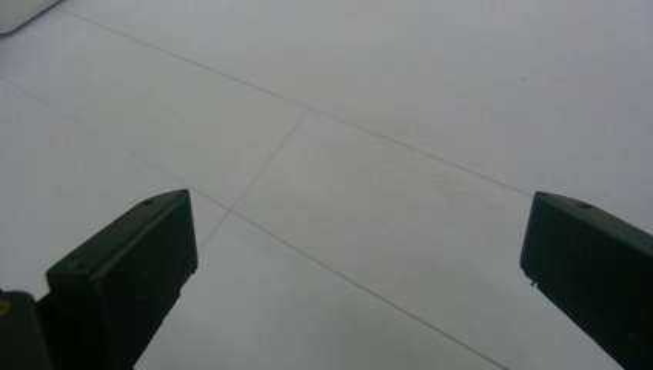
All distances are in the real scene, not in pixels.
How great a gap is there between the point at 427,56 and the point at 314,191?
0.142 m

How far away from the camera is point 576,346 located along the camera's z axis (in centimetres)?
15.7

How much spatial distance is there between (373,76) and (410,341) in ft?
0.599

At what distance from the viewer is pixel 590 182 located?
19.4cm

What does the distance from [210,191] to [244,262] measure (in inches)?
2.19

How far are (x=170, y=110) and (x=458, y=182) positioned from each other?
217mm

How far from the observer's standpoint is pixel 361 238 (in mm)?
194

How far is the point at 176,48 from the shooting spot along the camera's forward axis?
29.6cm

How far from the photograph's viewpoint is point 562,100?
223mm

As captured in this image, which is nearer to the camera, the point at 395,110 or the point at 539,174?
the point at 539,174

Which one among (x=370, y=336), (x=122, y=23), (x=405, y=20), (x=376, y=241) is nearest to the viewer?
(x=370, y=336)

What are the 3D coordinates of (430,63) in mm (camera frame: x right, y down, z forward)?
(79, -91, 253)

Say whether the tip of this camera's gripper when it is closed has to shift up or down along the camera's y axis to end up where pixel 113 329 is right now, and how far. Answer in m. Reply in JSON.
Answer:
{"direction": "down", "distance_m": 0.019}

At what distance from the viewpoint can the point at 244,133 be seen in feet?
0.788

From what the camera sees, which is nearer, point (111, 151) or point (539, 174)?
point (539, 174)

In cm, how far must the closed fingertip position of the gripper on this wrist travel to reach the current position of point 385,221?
9.0

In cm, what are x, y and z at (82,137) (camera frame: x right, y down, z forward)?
(-18.7, -3.6, 25.6)

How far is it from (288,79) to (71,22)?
25.1 centimetres

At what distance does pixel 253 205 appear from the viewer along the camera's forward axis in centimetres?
21.1

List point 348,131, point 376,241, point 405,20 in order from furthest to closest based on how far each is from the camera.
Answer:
point 405,20, point 348,131, point 376,241

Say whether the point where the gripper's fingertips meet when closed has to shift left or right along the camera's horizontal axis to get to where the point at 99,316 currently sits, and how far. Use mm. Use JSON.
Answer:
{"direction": "left", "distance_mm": 48}

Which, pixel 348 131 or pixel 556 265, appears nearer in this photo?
pixel 556 265

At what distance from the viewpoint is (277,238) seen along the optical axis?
0.653ft

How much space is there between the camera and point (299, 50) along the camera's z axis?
0.277m

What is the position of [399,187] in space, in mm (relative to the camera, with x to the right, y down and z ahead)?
(45, 2, 206)

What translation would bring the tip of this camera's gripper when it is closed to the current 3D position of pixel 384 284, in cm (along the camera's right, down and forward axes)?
(2.3, 4.7, 6.7)

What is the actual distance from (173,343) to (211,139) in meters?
0.133
